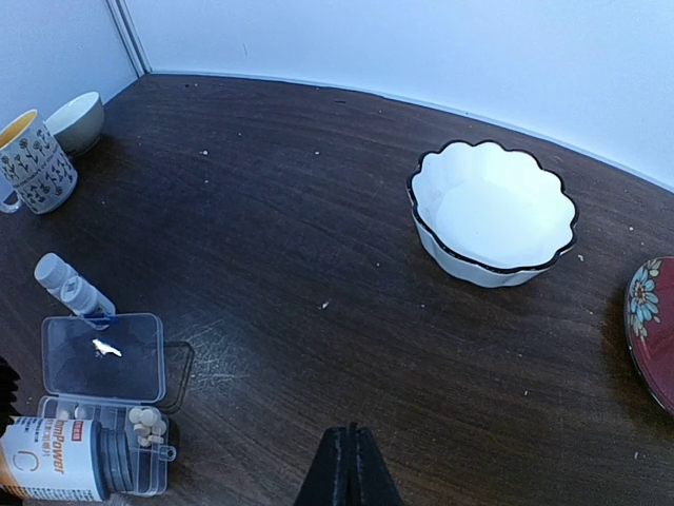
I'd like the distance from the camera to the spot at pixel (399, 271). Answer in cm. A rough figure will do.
28

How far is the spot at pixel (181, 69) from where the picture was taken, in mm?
576

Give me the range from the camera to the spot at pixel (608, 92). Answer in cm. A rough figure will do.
30

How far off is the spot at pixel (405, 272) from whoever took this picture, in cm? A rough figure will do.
28

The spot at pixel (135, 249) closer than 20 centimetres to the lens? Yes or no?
No.

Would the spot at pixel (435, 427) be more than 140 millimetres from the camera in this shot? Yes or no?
Yes.

